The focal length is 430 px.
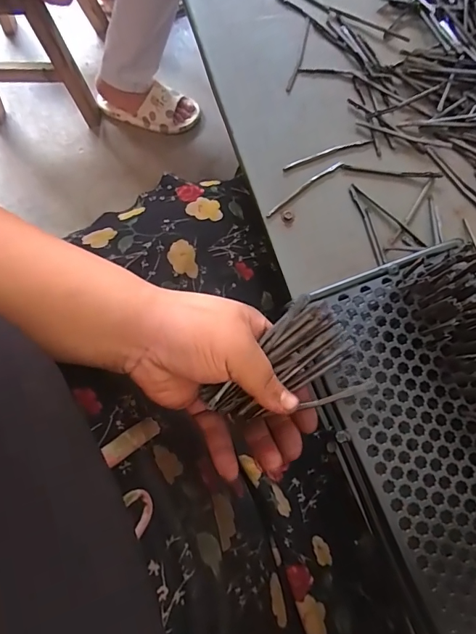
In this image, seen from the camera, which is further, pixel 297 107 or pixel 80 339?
pixel 297 107

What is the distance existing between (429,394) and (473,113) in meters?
0.321

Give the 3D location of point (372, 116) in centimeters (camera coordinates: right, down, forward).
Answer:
(13.9, -20.8, 44.5)

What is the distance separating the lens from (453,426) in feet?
0.957

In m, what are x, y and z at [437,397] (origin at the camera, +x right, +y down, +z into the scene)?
(0.137, 0.055, 0.296)

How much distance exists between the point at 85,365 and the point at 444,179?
0.379 m

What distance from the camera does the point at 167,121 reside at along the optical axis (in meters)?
1.008

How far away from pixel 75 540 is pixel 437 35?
591 millimetres

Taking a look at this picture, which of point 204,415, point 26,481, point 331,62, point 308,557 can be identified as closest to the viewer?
point 26,481

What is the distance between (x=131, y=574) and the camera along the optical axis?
0.250 meters

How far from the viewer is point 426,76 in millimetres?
462

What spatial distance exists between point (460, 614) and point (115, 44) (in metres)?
1.072

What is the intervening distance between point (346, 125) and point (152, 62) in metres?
0.650

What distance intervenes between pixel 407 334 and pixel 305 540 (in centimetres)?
21.0

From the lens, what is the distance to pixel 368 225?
0.417 metres

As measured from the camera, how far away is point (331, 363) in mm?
286

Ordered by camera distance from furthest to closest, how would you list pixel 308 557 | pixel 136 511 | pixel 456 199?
1. pixel 456 199
2. pixel 308 557
3. pixel 136 511

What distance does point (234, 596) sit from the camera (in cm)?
29.9

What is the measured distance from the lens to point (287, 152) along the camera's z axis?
0.440m

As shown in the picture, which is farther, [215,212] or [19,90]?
[19,90]

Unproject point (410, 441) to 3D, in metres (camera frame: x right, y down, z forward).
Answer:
(0.115, 0.083, 0.287)

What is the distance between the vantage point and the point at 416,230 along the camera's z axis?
418mm

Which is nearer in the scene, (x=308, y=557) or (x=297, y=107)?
(x=308, y=557)
